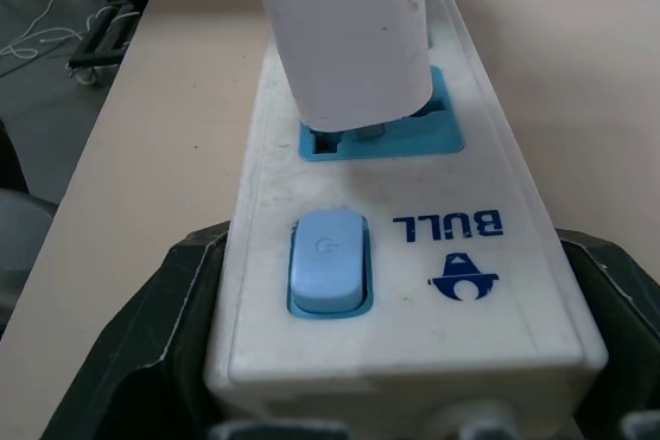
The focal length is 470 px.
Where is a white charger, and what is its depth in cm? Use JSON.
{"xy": [342, 7], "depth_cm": 6.9}
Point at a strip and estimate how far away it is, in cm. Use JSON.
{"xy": [471, 265], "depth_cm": 6.9}
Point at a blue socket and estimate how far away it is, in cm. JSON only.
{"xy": [381, 133], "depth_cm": 8.9}
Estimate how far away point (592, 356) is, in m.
0.060
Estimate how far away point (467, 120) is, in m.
0.093
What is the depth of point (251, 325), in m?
0.065
